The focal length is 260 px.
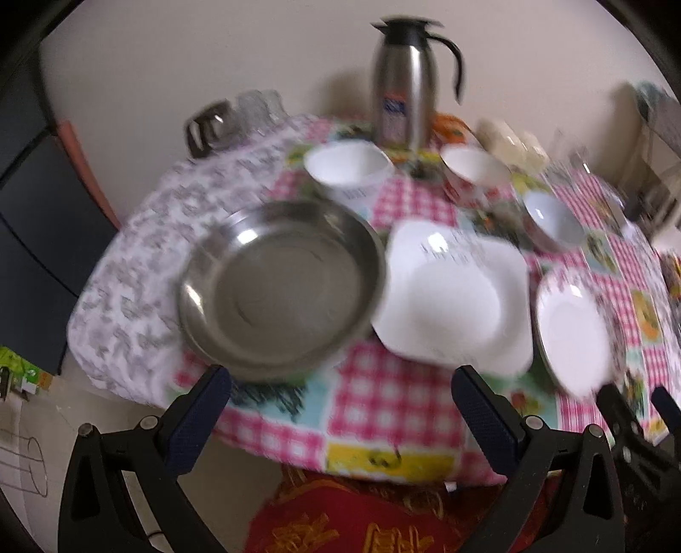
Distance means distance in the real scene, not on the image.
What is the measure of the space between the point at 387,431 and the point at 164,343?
0.267 metres

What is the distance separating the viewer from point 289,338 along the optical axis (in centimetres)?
25.5

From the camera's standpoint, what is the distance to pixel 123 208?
99.4cm

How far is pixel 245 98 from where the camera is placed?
0.487m

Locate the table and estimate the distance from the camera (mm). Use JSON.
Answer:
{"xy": [383, 408], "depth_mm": 210}

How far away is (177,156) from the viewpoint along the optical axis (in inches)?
28.64

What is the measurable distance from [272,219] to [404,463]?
1.043 ft

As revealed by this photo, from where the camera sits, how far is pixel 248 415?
21.1cm

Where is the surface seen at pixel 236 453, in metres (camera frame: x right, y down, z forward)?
(-0.376, 0.592, 0.772)

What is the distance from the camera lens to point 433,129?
17.73 inches

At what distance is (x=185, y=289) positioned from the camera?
0.859 feet

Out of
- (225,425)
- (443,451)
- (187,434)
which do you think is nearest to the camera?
(187,434)

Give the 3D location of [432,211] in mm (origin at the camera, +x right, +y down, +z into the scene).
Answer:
(132, -115, 343)

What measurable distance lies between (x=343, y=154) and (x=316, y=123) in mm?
275

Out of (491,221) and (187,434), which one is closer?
(187,434)

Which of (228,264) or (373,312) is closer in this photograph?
(373,312)

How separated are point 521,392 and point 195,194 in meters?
0.581

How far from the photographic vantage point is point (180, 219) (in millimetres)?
380
